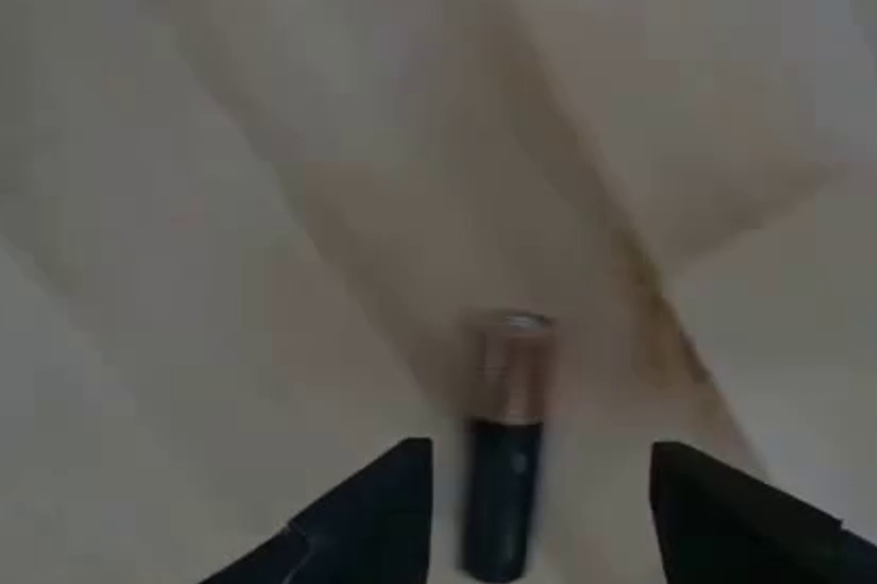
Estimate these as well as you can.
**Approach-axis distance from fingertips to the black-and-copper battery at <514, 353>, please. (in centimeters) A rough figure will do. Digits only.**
2

